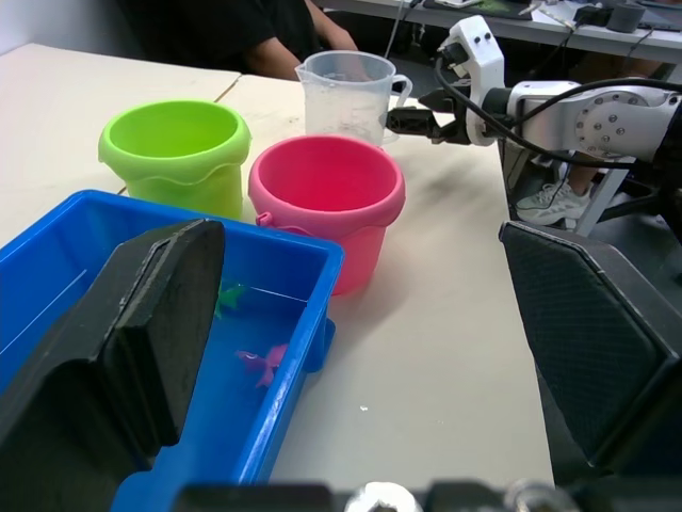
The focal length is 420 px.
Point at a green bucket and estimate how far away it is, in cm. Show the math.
Pixel: (199, 164)
Opposite edges: (102, 134), (241, 164)
Apparent size = √((241 − 102)² + (164 − 134)²) = 142 px
True size ≈ 10.5 cm
Depth = focal length × true size / apparent size = 420 × 10.5 / 142 = 31.1 cm
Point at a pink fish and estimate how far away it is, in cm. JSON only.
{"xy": [254, 360], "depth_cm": 27.7}
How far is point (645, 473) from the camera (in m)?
0.06
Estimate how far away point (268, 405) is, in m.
0.18
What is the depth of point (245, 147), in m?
0.34
